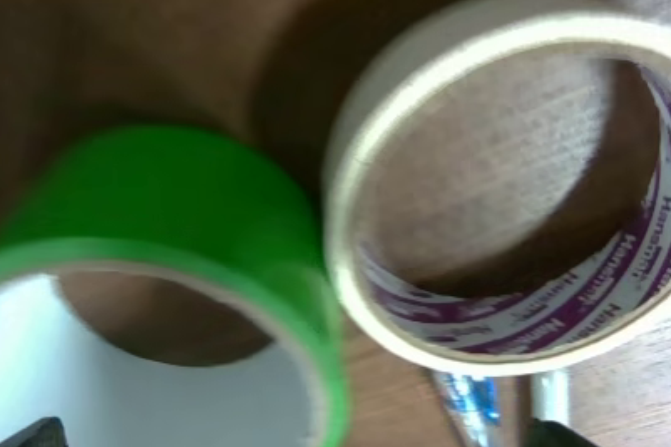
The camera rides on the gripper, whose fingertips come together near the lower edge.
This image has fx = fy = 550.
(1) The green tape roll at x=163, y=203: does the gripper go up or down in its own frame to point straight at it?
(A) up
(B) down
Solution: (A) up
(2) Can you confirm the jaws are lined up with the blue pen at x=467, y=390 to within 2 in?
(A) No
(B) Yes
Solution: (A) No
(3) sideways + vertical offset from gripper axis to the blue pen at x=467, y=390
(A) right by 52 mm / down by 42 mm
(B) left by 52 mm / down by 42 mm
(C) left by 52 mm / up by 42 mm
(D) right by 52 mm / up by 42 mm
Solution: (A) right by 52 mm / down by 42 mm
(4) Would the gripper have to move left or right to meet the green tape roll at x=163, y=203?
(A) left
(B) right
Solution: (A) left
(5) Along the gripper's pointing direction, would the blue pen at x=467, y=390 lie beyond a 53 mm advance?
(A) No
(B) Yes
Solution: (B) Yes
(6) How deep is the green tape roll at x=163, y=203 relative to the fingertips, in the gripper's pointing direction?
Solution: 20 mm
